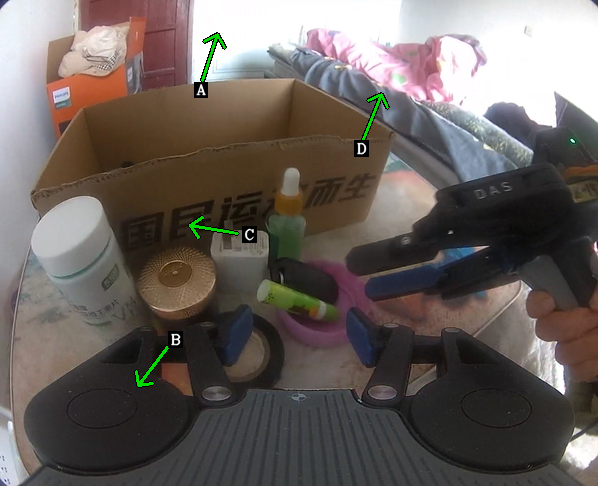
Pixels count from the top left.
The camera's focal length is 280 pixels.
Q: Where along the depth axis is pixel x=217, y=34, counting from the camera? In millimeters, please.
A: 1455 mm.
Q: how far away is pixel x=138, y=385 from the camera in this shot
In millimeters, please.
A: 57 mm.
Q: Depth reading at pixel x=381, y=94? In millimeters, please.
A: 596 mm.
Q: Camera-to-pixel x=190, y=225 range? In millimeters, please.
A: 199 mm.
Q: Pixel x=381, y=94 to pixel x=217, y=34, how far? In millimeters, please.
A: 1576 mm.
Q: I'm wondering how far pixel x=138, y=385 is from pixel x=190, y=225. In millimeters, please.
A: 156 mm.
